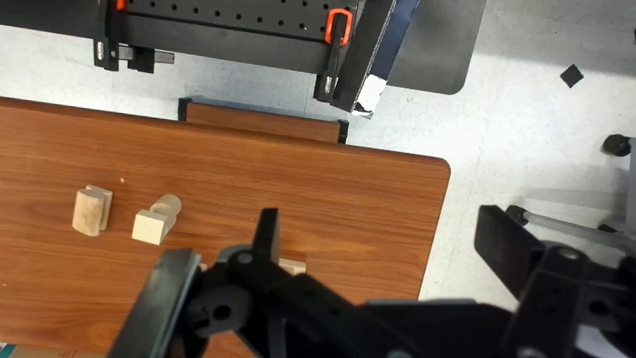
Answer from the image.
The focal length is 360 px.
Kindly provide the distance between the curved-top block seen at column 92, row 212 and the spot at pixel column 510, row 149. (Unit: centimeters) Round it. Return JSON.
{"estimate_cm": 136}
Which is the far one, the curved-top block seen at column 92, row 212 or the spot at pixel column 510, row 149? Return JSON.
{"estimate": "spot at pixel column 510, row 149"}
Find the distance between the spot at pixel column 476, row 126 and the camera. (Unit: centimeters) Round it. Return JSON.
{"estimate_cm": 134}
